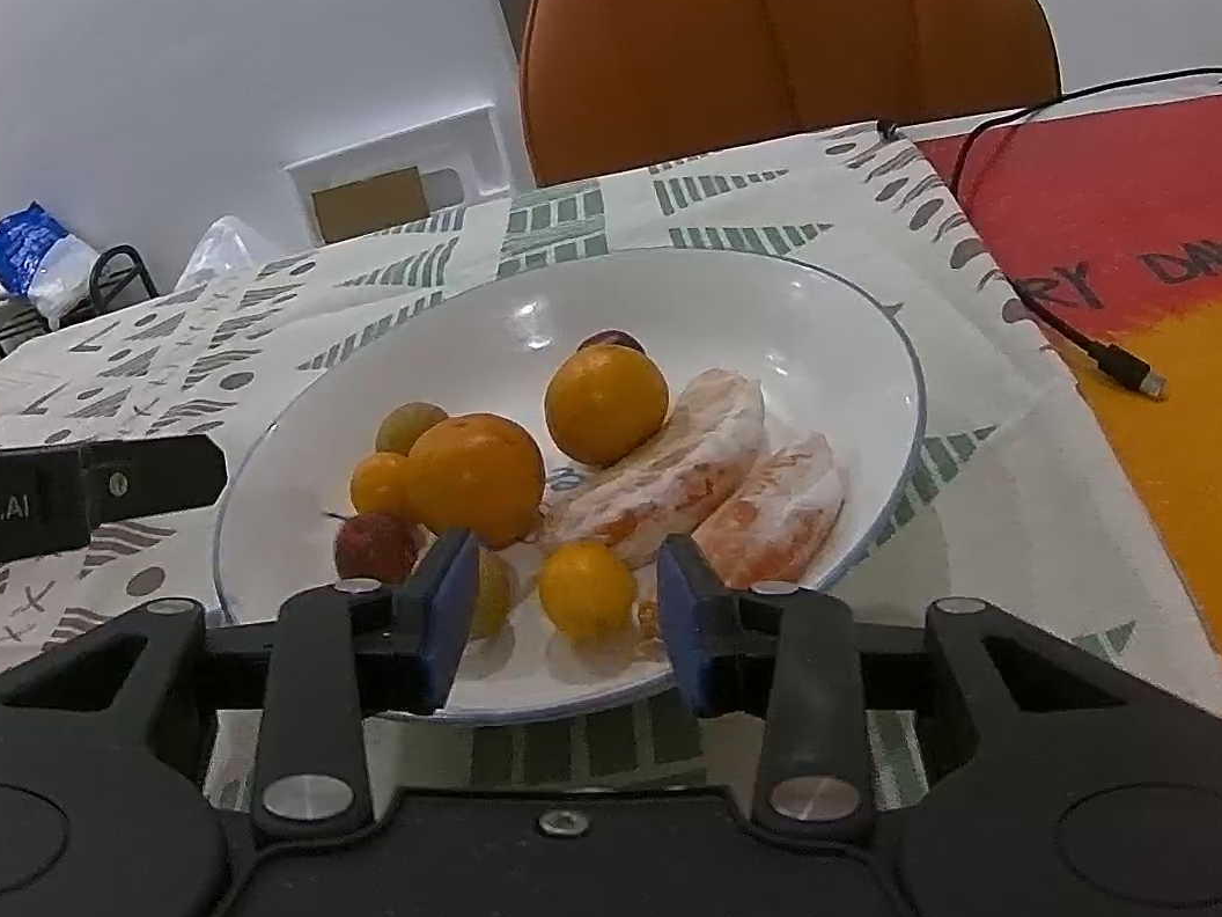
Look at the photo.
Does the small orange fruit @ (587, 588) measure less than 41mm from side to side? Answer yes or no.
Yes
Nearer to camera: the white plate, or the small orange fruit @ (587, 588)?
The small orange fruit
